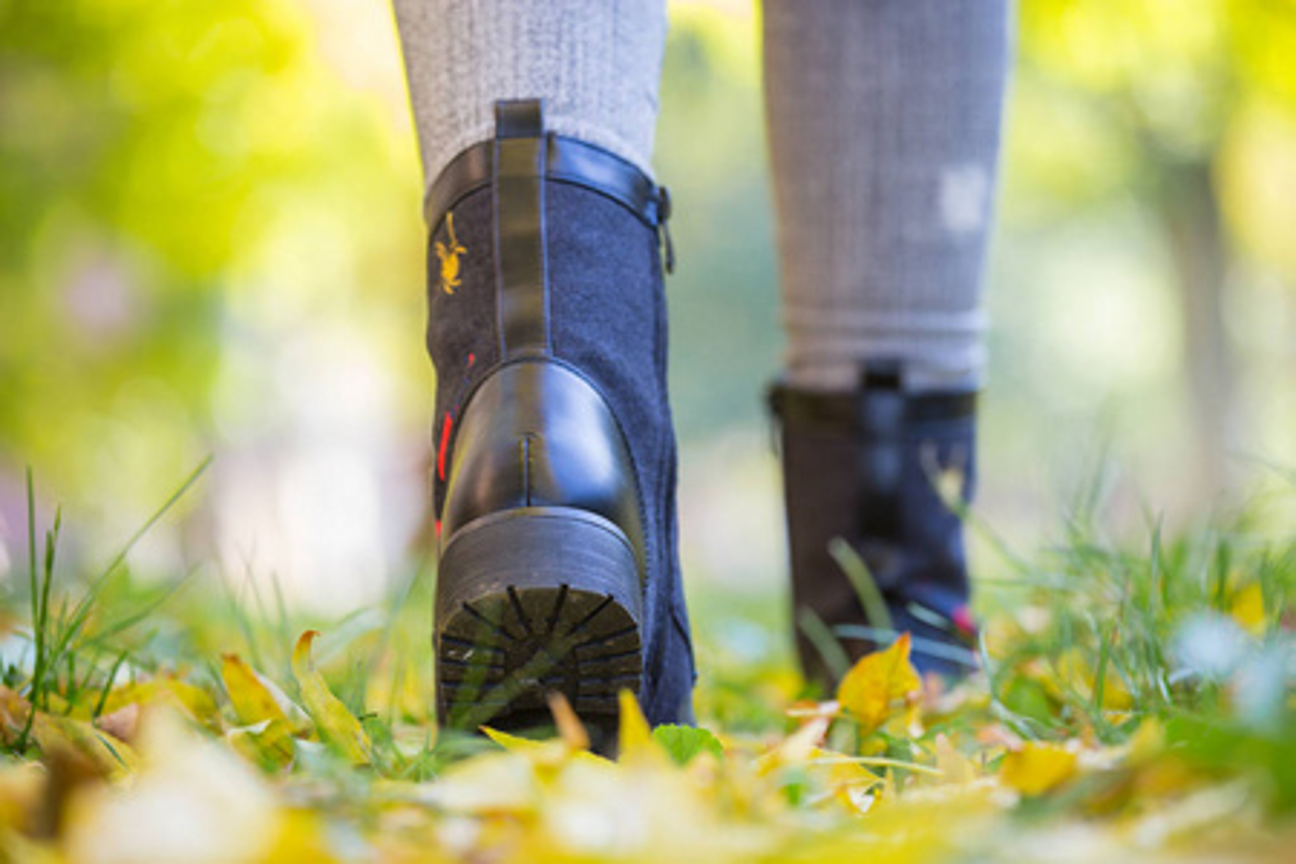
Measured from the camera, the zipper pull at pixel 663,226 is 704 millimetres away.
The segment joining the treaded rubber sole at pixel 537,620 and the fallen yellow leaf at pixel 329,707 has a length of 68 millimetres.
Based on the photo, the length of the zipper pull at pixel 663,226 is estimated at 32 millimetres.
